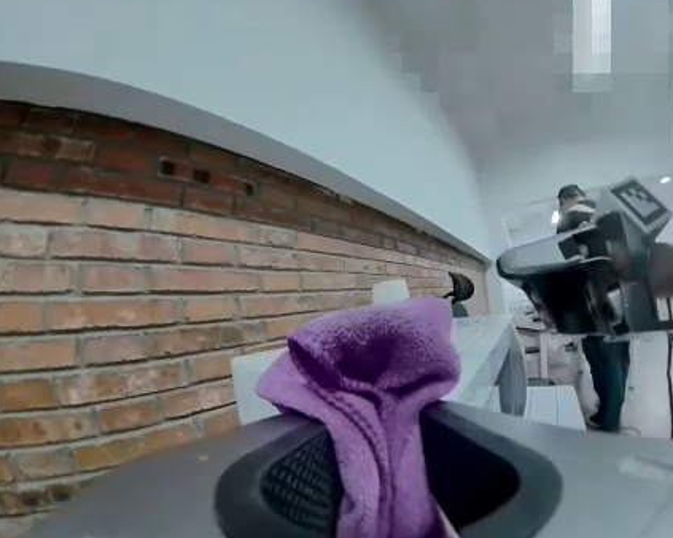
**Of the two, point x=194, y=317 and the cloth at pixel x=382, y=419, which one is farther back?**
point x=194, y=317

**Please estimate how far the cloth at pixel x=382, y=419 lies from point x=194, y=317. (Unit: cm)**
around 47.5 centimetres

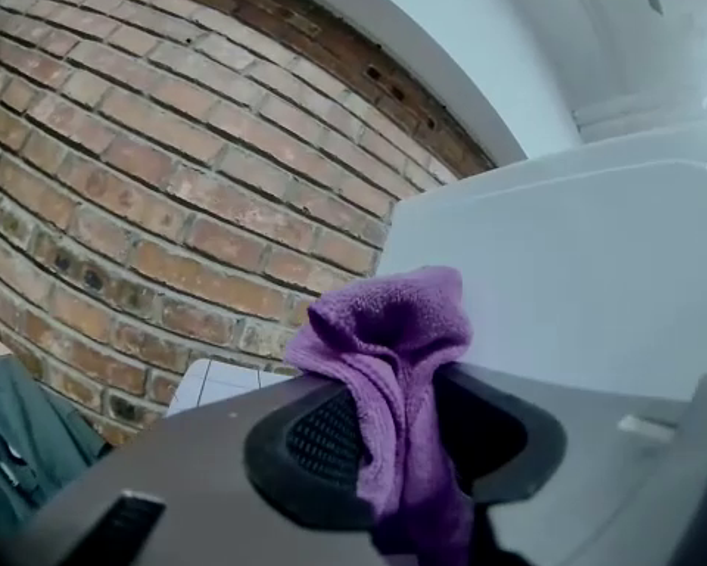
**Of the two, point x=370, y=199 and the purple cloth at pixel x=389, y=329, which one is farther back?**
point x=370, y=199

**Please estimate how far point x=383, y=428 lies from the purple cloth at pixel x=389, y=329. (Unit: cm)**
around 4.1 centimetres

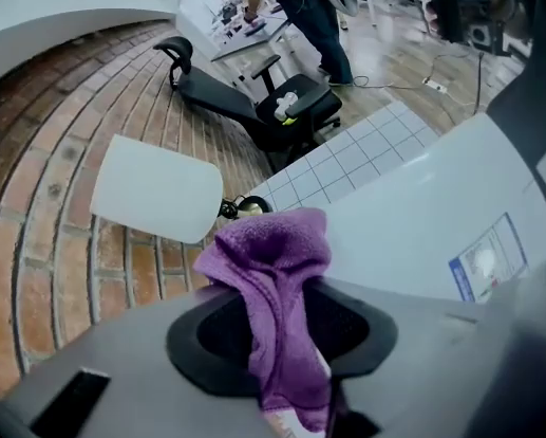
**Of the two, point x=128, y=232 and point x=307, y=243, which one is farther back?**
point x=128, y=232

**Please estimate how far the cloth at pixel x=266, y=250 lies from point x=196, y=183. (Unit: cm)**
around 19.1 centimetres

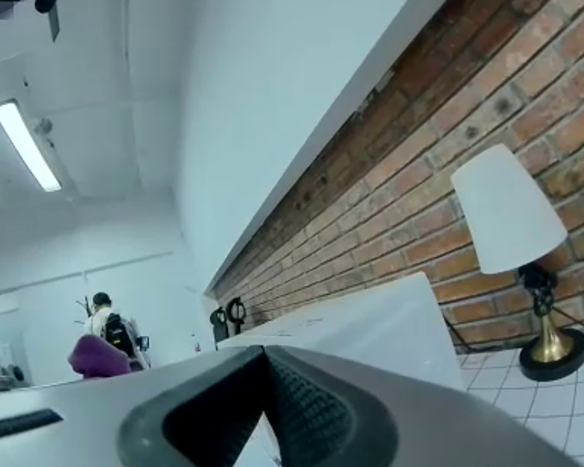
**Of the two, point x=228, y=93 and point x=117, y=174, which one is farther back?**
point x=117, y=174

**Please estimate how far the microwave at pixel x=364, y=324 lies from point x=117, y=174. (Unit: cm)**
around 319.7 centimetres

